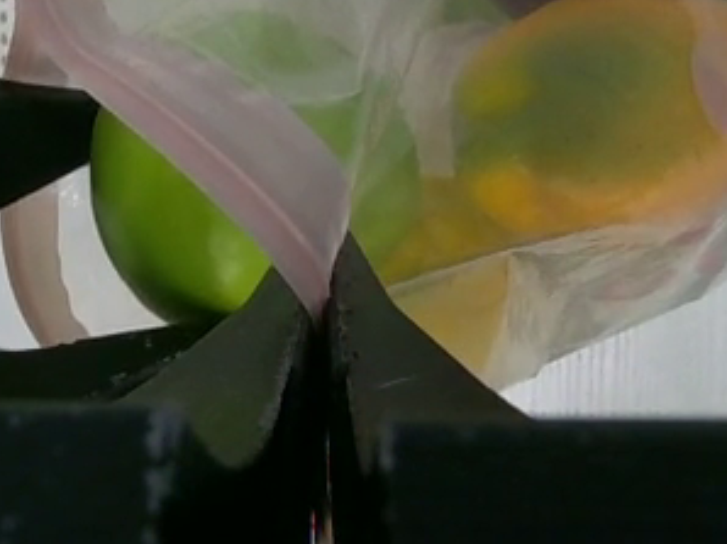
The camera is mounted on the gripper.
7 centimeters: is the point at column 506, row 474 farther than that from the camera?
No.
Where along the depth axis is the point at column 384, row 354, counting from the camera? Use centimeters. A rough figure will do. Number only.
10
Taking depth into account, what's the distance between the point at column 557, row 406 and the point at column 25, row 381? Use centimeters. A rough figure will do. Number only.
33
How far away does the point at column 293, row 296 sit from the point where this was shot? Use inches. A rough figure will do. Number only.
5
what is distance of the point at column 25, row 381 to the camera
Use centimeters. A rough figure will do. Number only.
16
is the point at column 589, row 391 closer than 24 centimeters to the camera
No.
